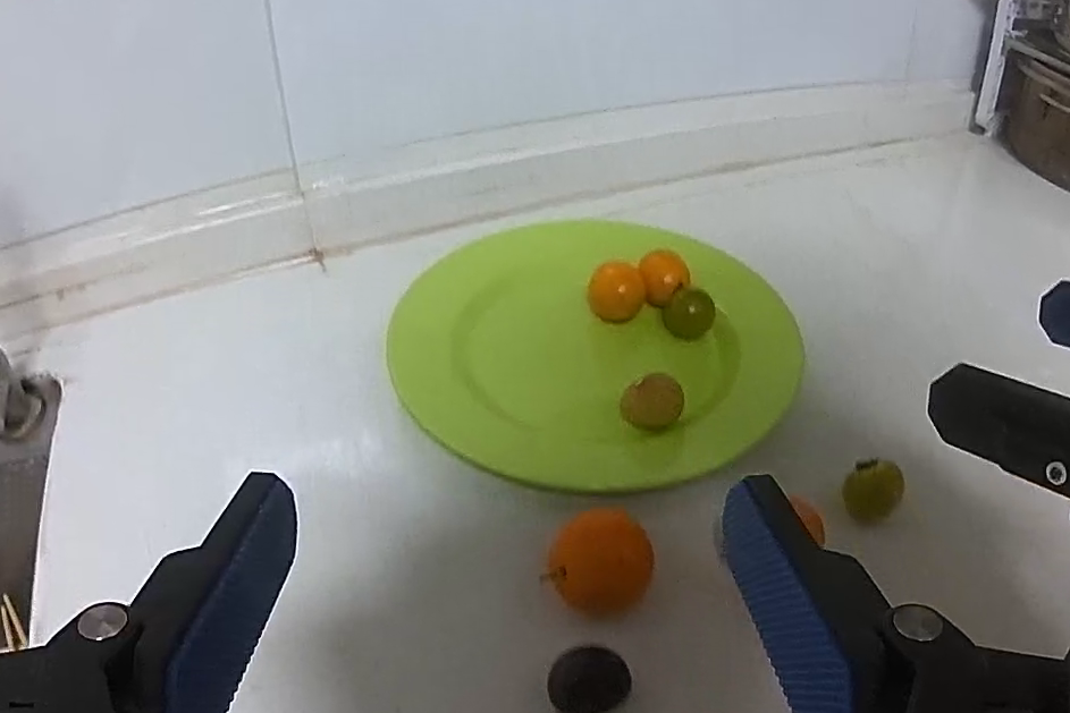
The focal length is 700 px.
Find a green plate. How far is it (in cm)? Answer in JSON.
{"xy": [507, 429], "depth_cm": 31.4}
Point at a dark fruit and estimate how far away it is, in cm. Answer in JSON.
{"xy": [589, 680], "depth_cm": 20.4}
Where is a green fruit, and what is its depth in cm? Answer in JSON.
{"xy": [689, 312], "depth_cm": 36.4}
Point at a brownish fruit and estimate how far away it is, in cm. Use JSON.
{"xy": [651, 402], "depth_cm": 30.8}
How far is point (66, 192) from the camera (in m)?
0.384
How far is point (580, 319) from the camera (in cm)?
39.1
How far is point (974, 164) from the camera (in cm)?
58.3
